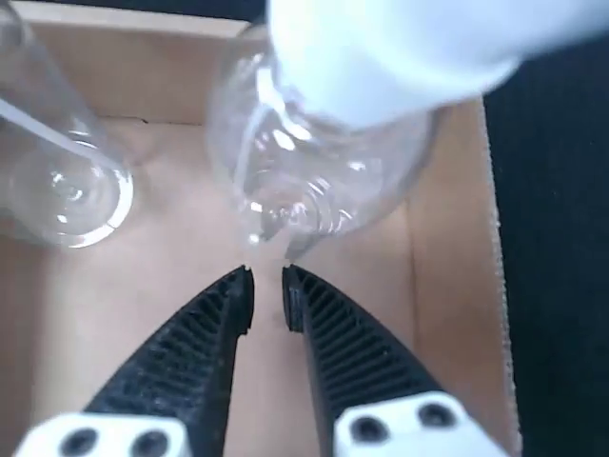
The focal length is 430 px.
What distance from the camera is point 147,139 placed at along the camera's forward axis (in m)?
0.158

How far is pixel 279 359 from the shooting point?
0.501 ft

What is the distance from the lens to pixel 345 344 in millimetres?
98

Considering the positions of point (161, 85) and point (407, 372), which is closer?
point (407, 372)

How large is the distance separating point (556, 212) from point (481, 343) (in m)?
0.087

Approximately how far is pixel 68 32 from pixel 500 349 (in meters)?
0.140

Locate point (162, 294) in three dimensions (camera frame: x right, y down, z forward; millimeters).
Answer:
(-48, 25, 151)

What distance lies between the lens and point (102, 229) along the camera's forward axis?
0.151 meters

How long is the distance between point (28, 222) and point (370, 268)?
0.121m

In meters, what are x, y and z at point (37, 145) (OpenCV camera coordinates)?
(-0.092, -0.027, 0.152)

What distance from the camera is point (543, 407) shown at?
0.163m

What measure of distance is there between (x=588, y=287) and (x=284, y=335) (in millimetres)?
124

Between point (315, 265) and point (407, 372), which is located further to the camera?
point (315, 265)

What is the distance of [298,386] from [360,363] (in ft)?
0.218

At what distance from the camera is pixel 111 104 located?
14.7 centimetres

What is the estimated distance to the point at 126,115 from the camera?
154 mm

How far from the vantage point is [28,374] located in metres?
0.141

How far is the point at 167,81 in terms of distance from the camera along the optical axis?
13.4cm

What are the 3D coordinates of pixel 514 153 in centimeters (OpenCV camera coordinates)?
(8.9, -2.8, 17.9)

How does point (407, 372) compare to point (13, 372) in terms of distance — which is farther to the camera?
point (13, 372)

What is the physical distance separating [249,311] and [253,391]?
0.137 ft
